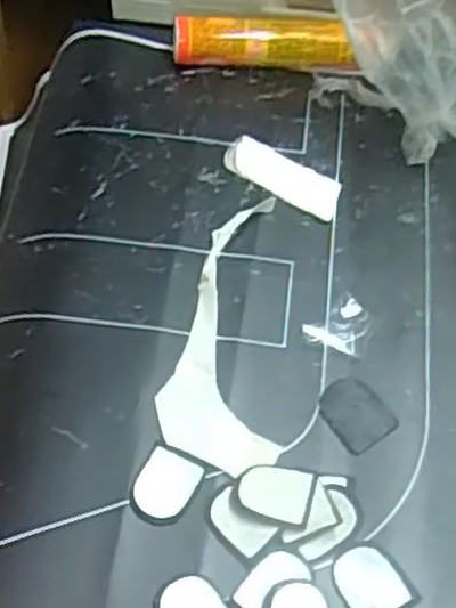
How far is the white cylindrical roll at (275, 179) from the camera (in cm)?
45.4
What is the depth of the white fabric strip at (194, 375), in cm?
39.7
